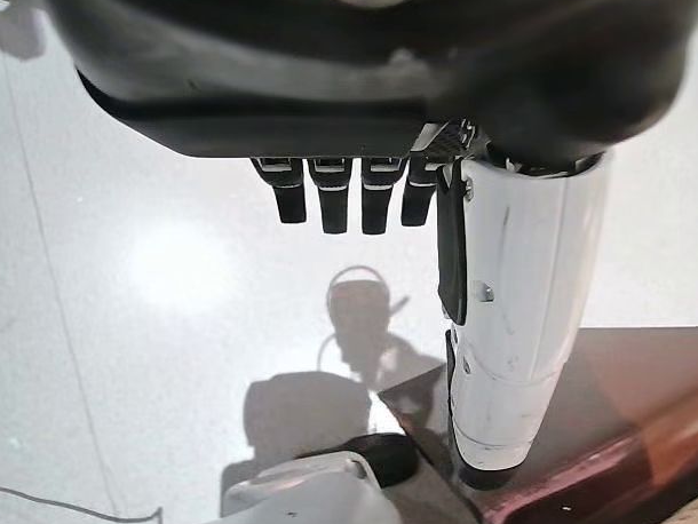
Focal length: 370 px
The camera sees the spot at pixel (x=166, y=514) at a depth of 0.50 meters.
From the spot at pixel (x=298, y=271) to the spot at pixel (x=149, y=216) it is 0.26 meters.
The spot at pixel (x=17, y=179) sits 0.62 meters from the camera.
